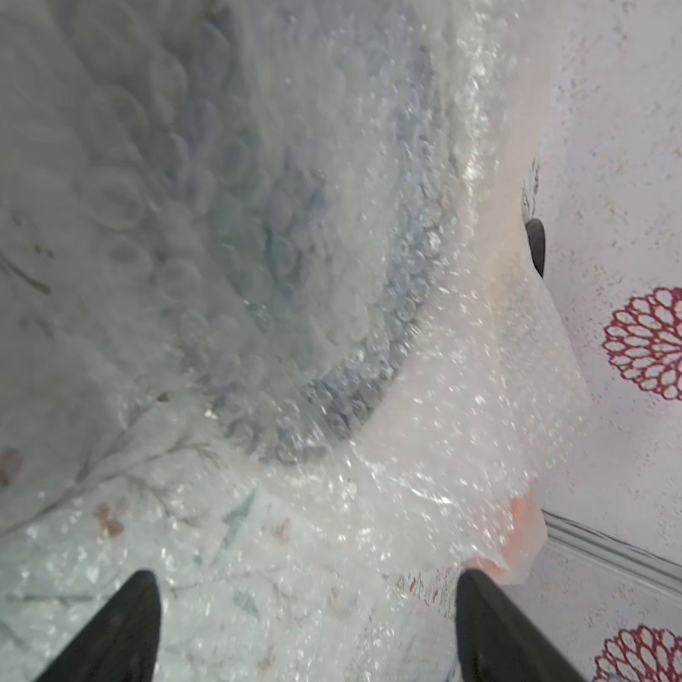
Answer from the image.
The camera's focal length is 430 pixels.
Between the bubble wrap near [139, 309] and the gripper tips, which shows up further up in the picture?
The bubble wrap near [139, 309].
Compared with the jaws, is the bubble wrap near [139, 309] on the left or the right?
Left.
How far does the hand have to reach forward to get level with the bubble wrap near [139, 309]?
3.8 cm.
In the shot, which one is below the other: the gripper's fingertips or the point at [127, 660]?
The point at [127, 660].
